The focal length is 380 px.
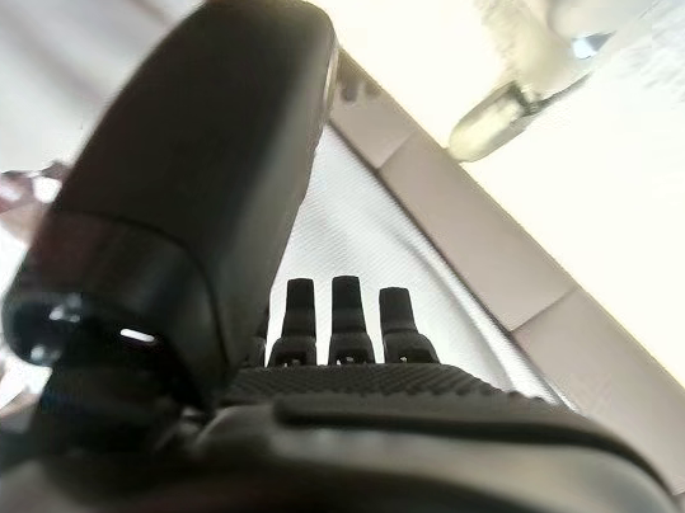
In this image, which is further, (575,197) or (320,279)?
(575,197)

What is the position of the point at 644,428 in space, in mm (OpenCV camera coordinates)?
(329, 190, 456)

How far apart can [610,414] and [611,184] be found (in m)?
0.282

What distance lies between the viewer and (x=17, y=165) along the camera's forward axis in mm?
335

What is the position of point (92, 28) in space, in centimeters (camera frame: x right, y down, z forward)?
(-24.6, -22.5, 35.9)

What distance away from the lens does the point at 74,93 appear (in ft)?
1.098

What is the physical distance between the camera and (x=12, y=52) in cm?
33.4

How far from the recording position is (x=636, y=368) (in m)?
0.463

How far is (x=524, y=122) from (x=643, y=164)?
0.147 metres

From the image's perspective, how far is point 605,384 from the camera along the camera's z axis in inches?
17.97

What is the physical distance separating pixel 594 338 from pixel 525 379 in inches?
3.47

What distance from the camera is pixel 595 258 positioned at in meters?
0.555

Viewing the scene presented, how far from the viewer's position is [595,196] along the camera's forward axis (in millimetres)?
546

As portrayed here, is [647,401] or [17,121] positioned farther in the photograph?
[647,401]

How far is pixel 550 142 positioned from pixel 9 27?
2.077ft

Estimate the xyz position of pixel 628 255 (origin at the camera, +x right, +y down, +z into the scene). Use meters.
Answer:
(0.364, 0.000, 0.543)

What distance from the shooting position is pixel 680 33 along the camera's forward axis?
495 mm

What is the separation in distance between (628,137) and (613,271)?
168 millimetres

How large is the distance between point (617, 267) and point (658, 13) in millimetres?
304

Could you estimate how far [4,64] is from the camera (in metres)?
0.333

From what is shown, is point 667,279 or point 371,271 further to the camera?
point 667,279
